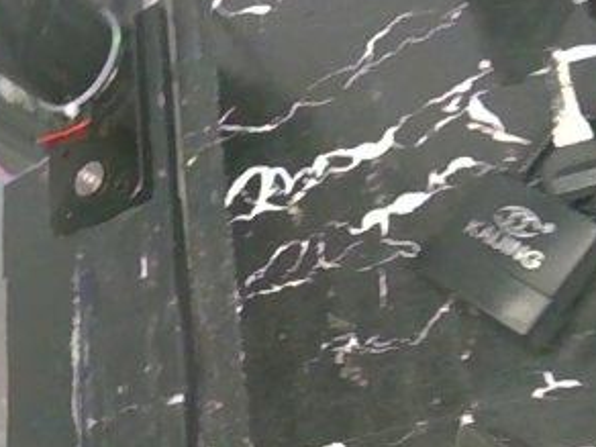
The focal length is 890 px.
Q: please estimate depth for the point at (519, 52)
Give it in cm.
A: Approximately 28.6 cm
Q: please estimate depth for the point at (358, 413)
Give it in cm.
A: Approximately 35.7 cm
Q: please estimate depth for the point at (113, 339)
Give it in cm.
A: Approximately 44.7 cm
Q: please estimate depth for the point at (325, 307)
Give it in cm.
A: Approximately 38.4 cm
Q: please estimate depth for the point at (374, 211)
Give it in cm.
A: Approximately 38.9 cm
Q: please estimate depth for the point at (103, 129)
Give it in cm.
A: Approximately 50.4 cm
